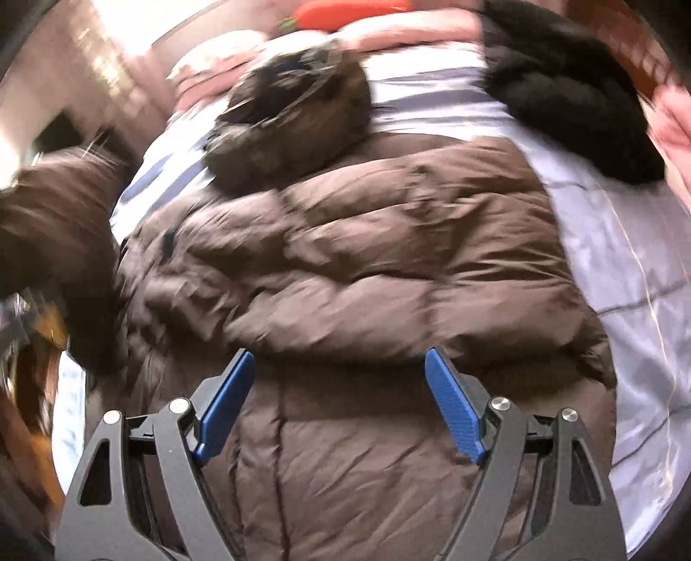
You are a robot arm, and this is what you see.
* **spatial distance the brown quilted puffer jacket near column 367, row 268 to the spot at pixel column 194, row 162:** 456 mm
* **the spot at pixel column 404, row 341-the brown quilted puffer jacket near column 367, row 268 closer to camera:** the spot at pixel column 404, row 341
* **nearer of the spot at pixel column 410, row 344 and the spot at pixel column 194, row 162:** the spot at pixel column 410, row 344
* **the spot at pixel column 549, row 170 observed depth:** 237 mm
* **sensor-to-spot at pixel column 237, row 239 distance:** 225 mm
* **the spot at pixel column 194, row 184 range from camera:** 395 mm
